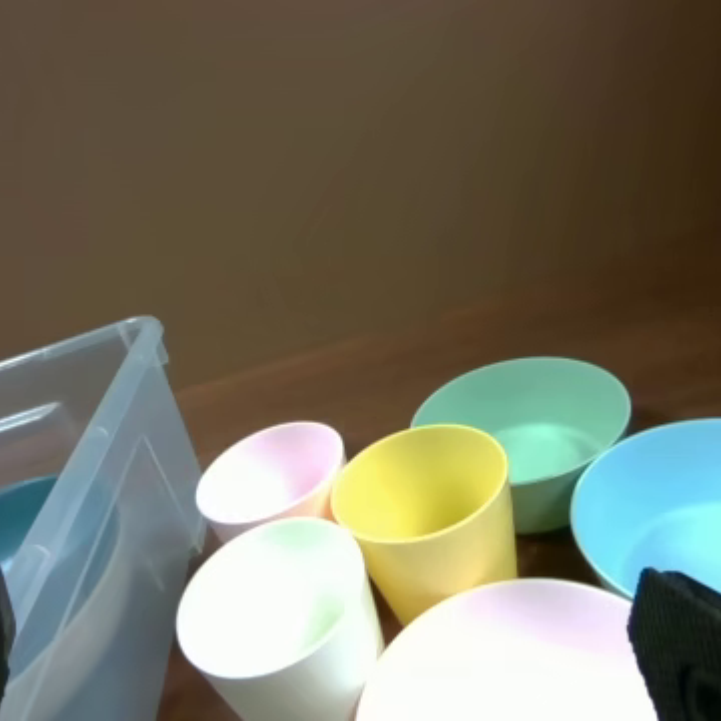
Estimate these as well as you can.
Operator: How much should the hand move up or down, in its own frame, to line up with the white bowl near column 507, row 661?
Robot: Move the gripper 14.4 cm down.
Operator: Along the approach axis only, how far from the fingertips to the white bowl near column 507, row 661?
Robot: 11.1 cm or so.
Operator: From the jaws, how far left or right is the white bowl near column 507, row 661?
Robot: 6.6 cm to the right or so.
